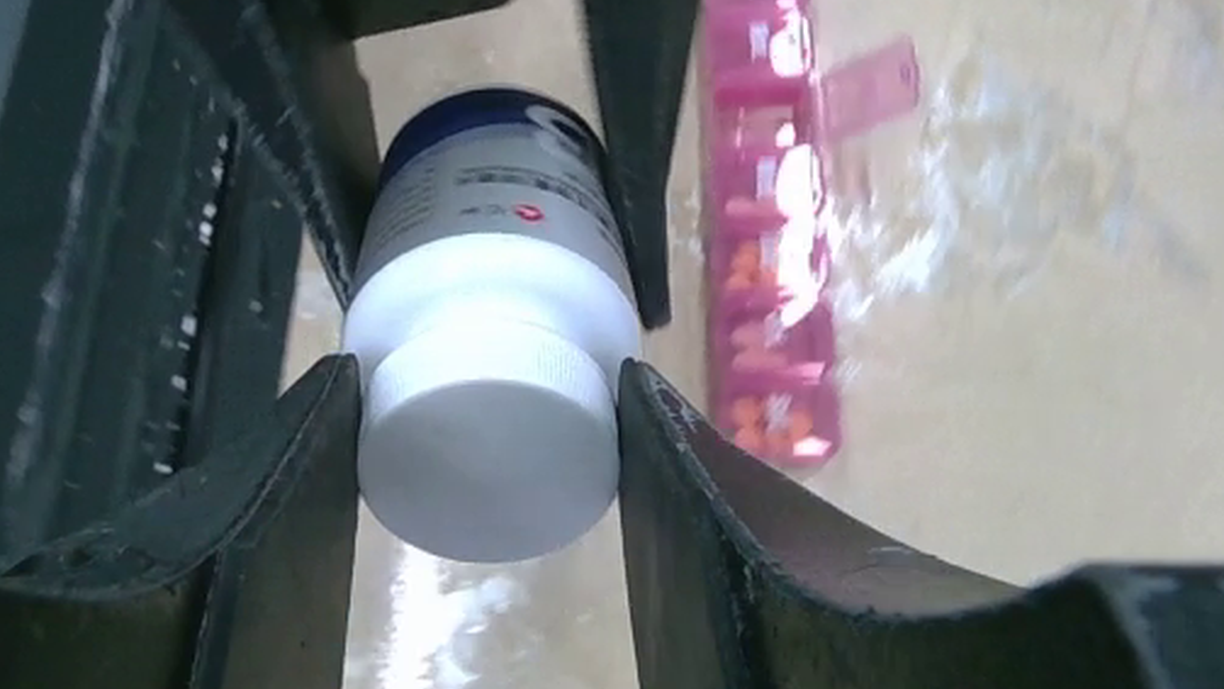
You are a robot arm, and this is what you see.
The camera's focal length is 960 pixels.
the small white bottle_width = 4.7 cm
the small white bottle camera distance = 13.6 cm
true distance the small white bottle at pixel (490, 327) to the pink translucent organiser strip at pixel (777, 113) = 26.9 cm
camera-to-white cap distance = 13.3 cm
